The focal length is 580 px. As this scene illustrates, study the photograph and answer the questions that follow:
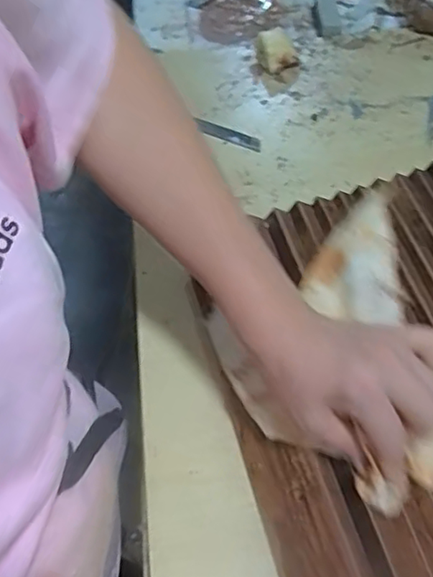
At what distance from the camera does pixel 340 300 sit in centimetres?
43.0

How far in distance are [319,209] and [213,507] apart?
0.262 m

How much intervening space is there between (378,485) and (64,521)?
18.5 cm

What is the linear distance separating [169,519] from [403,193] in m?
0.330

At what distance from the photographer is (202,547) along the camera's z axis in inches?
15.91

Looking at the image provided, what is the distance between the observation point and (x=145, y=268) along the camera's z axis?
54.7cm

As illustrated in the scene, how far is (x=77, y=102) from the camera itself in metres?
0.341

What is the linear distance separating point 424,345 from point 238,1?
24.86 inches

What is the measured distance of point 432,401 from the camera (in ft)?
1.095

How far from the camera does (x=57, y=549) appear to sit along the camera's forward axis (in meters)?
0.318

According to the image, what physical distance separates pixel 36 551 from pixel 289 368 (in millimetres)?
166

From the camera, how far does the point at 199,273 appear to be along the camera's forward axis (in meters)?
0.367

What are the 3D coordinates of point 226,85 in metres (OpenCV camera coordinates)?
(0.017, -0.237, 0.701)

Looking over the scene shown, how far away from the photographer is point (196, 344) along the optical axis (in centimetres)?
49.6

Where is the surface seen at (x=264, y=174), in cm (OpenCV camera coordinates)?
(5.4, -11.6, 60.5)

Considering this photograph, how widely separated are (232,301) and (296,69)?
0.436 m

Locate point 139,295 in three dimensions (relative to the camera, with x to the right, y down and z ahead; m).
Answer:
(-0.066, 0.008, 0.535)

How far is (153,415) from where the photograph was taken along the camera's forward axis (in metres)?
0.466
